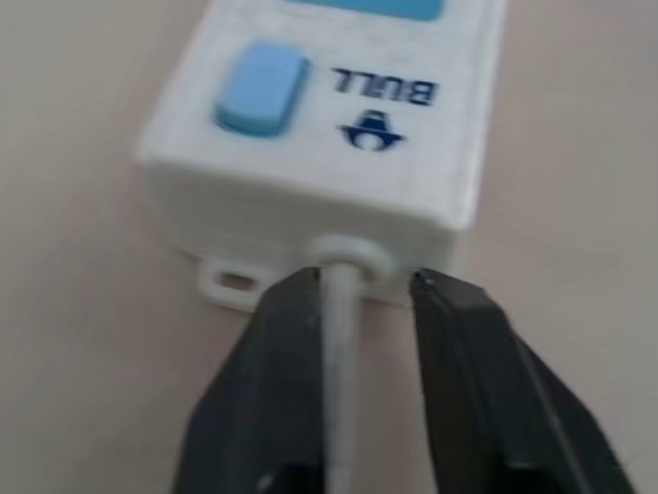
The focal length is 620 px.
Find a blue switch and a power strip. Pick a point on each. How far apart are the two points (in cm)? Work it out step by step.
Blue switch: at (266, 78), depth ≈ 10.5 cm
Power strip: at (314, 135), depth ≈ 10.2 cm
Offset in the image plane ≈ 1.3 cm
Depth offset = 10.5 - 10.2 = 0.3 cm
Straight-line distance = sqrt(offset in the image plane^2 + depth offset^2) = sqrt(1.3^2 + 0.3^2) = 1.3 cm
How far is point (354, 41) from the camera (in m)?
0.113
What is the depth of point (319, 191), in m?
0.097
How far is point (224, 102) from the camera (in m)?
0.102
